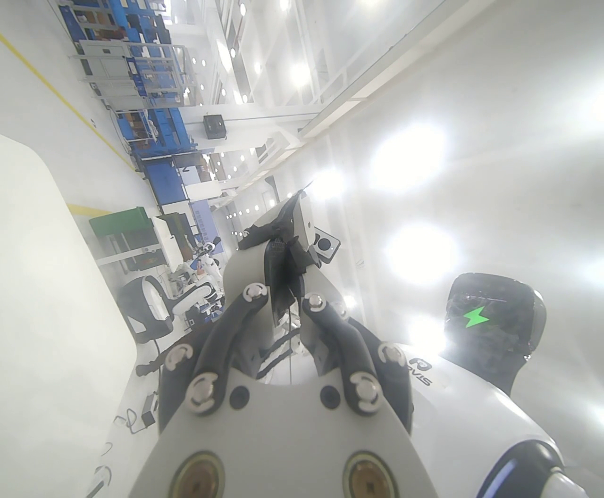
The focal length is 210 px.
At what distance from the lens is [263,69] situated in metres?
5.045

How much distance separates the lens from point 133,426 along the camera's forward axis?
1703 mm

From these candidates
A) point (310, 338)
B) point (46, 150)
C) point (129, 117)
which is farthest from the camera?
point (129, 117)

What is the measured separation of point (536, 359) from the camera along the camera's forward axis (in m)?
2.698

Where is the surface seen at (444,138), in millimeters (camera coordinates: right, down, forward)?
(2243, -1579, 3060)

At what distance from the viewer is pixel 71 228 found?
52.9cm

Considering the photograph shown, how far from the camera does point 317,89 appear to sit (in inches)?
171.27

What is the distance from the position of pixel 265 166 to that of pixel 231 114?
70.94 inches

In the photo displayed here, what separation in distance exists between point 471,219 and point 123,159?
6400 millimetres

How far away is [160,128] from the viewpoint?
4.928 metres

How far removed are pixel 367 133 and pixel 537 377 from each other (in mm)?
4417

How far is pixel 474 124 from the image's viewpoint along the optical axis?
2.759 meters

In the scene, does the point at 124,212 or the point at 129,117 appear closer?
the point at 124,212

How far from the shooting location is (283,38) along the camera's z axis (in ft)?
14.258

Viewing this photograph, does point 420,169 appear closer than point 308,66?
Yes

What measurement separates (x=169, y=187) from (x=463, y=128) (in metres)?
6.508

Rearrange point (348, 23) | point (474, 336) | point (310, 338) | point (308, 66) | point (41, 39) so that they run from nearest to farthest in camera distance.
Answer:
point (310, 338) → point (474, 336) → point (41, 39) → point (348, 23) → point (308, 66)

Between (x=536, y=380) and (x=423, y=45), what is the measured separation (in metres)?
4.684

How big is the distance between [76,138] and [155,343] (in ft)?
8.745

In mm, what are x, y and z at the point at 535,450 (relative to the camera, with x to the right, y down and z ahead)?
(334, 276, 286)

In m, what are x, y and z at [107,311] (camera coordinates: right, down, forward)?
(-0.484, 0.169, 0.557)

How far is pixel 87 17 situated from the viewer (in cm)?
372.4
